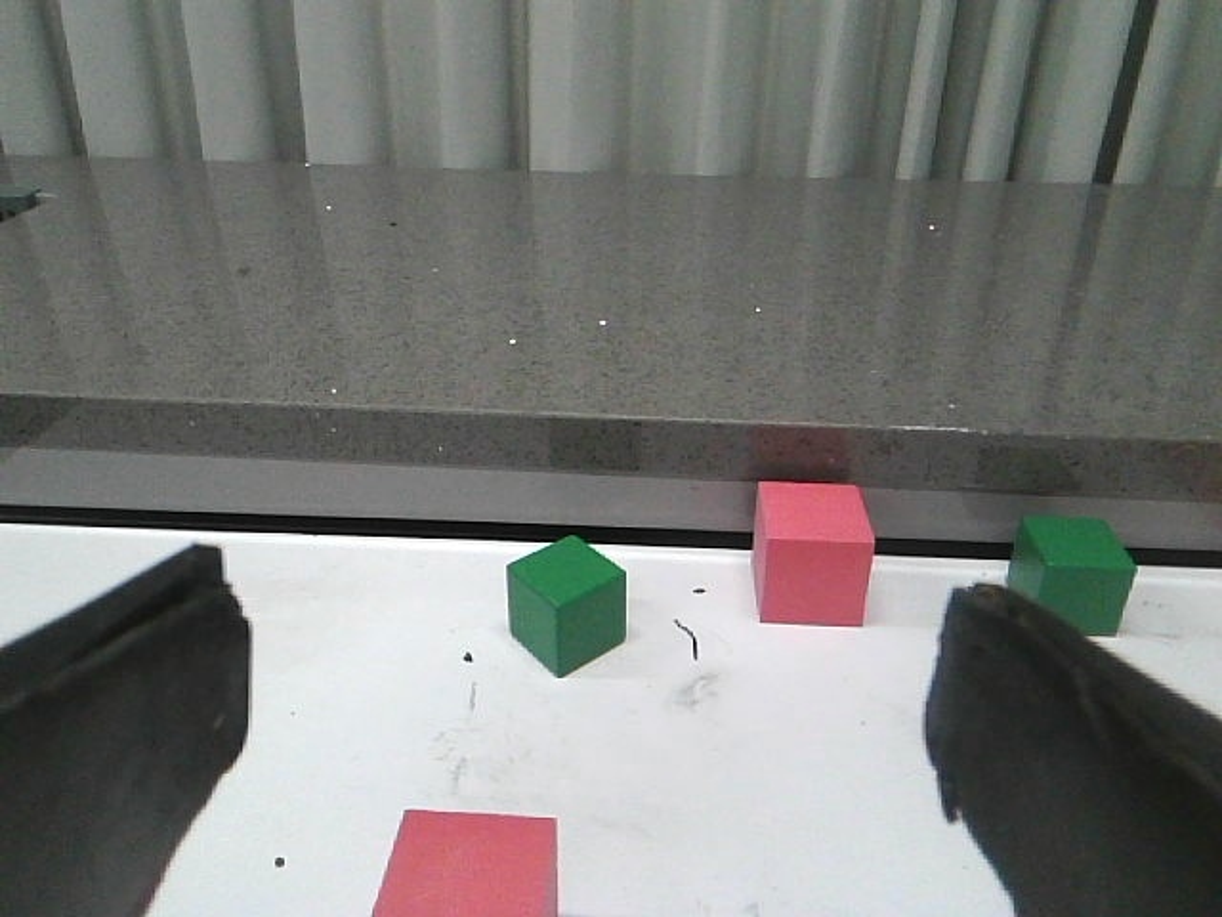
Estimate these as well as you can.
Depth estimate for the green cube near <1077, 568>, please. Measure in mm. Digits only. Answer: 518
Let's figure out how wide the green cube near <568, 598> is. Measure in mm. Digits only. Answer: 72
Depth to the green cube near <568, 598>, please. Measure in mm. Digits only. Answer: 488
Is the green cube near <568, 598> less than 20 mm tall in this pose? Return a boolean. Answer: False
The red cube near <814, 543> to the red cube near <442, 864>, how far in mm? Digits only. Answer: 264
